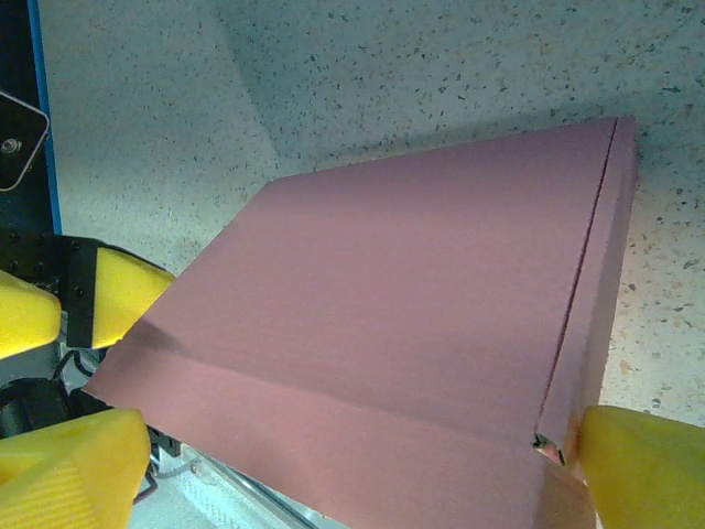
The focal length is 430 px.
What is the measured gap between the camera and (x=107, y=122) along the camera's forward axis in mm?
481

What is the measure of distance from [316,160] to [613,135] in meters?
0.173

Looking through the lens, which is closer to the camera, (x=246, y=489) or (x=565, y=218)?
(x=565, y=218)

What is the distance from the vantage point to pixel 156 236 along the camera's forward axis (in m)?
0.438

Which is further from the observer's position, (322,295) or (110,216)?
(110,216)

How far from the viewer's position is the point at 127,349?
0.186 m

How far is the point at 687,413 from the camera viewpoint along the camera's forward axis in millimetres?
169

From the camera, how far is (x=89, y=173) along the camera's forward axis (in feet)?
1.746

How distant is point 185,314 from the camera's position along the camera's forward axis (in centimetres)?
18.2

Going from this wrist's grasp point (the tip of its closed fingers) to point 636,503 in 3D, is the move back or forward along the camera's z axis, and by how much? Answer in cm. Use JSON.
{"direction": "back", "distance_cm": 1.8}

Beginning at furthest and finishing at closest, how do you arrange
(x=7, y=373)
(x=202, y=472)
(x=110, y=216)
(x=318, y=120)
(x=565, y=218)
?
(x=7, y=373) → (x=110, y=216) → (x=202, y=472) → (x=318, y=120) → (x=565, y=218)

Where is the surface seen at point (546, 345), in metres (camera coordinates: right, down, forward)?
(0.043, 0.017, 0.095)

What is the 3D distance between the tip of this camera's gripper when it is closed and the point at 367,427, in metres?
0.007

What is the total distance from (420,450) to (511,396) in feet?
0.073

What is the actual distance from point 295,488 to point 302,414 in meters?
0.018

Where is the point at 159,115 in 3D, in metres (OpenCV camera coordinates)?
(-0.183, -0.145, 0.403)

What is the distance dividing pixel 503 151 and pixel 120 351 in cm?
18.4

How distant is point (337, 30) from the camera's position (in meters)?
0.254

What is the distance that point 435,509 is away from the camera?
82 mm

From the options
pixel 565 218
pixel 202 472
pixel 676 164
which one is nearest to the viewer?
pixel 565 218

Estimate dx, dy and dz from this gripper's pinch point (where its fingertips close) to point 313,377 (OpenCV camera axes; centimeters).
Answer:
(-1.2, -0.5, 2.5)

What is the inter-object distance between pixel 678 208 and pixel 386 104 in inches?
5.83

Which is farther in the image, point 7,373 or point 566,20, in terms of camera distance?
point 7,373

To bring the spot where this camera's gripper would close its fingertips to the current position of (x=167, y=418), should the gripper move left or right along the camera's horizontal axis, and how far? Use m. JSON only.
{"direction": "left", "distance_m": 0.063}

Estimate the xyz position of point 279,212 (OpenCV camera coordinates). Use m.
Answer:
(-0.037, -0.028, 0.214)

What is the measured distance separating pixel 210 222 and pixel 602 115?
0.299 m

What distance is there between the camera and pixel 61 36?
1.751 ft
